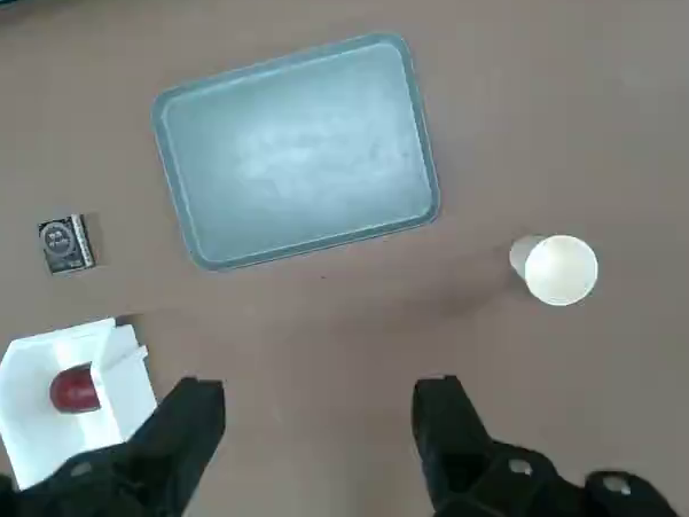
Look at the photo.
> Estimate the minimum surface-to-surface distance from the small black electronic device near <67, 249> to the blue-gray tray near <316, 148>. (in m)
0.129 metres
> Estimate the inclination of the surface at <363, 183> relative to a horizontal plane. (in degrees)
0 degrees
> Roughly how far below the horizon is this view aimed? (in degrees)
80 degrees
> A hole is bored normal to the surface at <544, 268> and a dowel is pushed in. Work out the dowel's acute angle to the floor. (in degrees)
87 degrees
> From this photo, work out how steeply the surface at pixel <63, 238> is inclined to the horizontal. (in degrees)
3 degrees
